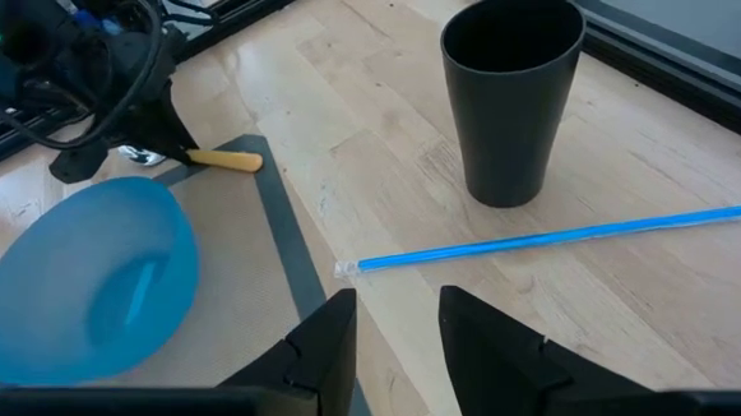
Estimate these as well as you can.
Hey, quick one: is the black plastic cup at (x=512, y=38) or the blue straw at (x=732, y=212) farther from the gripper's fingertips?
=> blue straw
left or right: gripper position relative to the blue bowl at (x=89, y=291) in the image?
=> right
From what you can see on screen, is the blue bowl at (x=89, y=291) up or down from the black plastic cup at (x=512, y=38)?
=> down
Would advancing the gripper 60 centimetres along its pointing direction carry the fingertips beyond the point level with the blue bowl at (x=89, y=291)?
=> yes
